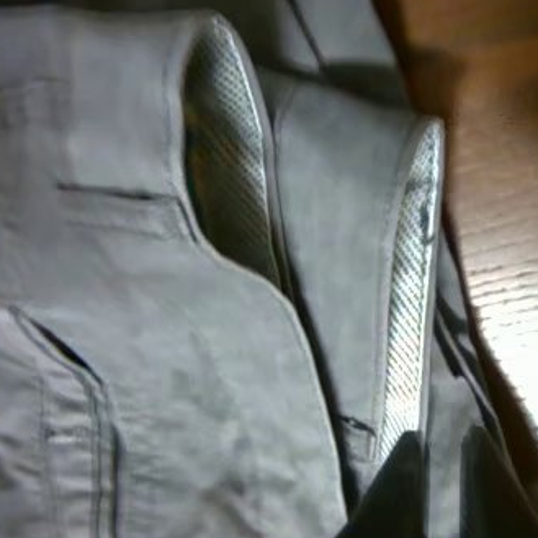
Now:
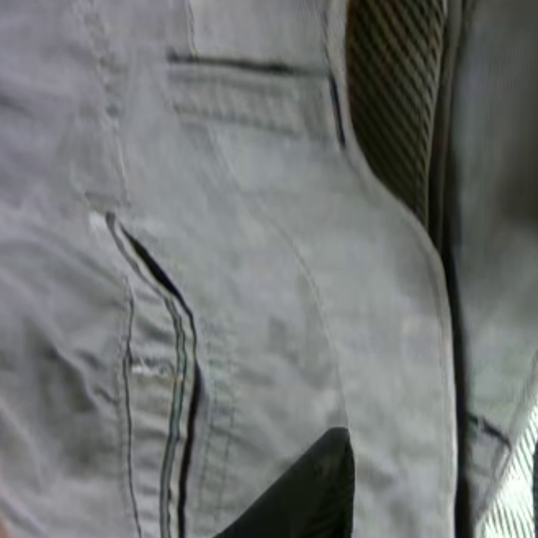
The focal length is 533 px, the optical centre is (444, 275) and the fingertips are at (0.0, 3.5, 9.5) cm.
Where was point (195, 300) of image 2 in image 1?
[103, 368]
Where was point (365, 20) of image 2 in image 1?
[204, 143]
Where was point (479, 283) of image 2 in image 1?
[324, 315]
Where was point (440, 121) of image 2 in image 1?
[272, 206]
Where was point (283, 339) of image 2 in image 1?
[186, 386]
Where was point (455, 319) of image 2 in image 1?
[313, 345]
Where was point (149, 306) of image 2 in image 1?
[60, 381]
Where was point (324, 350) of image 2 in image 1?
[221, 389]
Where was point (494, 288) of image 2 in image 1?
[336, 317]
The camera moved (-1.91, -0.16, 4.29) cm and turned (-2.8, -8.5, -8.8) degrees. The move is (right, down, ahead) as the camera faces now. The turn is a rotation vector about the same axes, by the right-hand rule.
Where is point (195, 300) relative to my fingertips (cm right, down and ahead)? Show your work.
Same point in image 1: (103, 368)
Lens distortion: small
With the camera's turn undone = (103, 368) rotated by (2.8, 8.5, 8.8) degrees = (199, 292)
Disparity in y = 292 - 300 = -8 px, too small to triangulate
Depth by eye: about 16.0 cm
Right of the camera = (x - centre x) * depth / focal length = (195 - 444) * 16.0 / 533 = -7.5 cm
Down from the camera = (y - centre y) * depth / focal length = (300 - 275) * 16.0 / 533 = 0.8 cm
Offset = (right, down, depth) - fingertips = (-7.5, 0.8, 16.0) - (0.0, 3.5, 9.5) = (-7.5, -2.7, 6.5) cm
Between the fingers? no
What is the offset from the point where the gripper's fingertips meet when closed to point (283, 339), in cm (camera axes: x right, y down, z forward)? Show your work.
Same point in image 1: (186, 386)
Lens distortion: small
With the camera's turn undone = (186, 386) rotated by (2.8, 8.5, 8.8) degrees = (268, 321)
Disparity in y = 321 - 339 = -18 px
Pixels from centre = 321 - 275 = 46 px
Depth = (focal length * move down - pixels from centre * move ahead) / disparity = (533 * (-0.16) - 46 * 4.29) / (-18) = (-85.28 - 197.34) / (-18) = -282.62 / (-18) = 15.7 cm
Right of the camera = (x - centre x) * depth / focal length = (283 - 444) * 15.7 / 533 = -4.7 cm
Down from the camera = (y - centre y) * depth / focal length = (339 - 275) * 15.7 / 533 = 1.9 cm
Offset = (right, down, depth) - fingertips = (-4.7, 1.9, 15.7) - (0.0, 3.5, 9.5) = (-4.7, -1.6, 6.2) cm
Between the fingers? no
